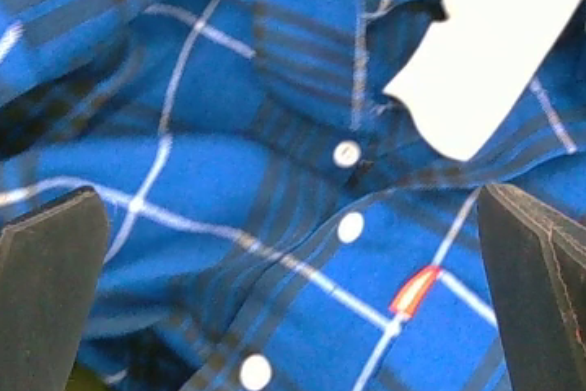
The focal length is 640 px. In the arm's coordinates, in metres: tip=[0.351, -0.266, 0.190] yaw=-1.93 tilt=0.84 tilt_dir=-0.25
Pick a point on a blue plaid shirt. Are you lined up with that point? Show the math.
Blue plaid shirt: at (173, 26)
Going straight down, the gripper lands at: (339, 146)
Gap right in the image: about -0.068 m
Gap up in the image: about 0.051 m
Image right, in the arm's axes = (cos(yaw), sin(yaw)) = (cos(-1.93), sin(-1.93)) = (-0.352, -0.936)
Image up, in the arm's axes = (-sin(yaw), cos(yaw)) = (0.936, -0.352)
Move = gap right * image right + gap up * image up = -0.068 * (-0.352, -0.936) + 0.051 * (0.936, -0.352) = (0.072, 0.046) m
New position = tip + move = (0.351, -0.266) + (0.072, 0.046) = (0.423, -0.220) m
Distance to move = sqrt(0.072^2 + 0.046^2) = 0.085 m
Lined up (within 0.02 m)? 0.085 >= 0.02, so no
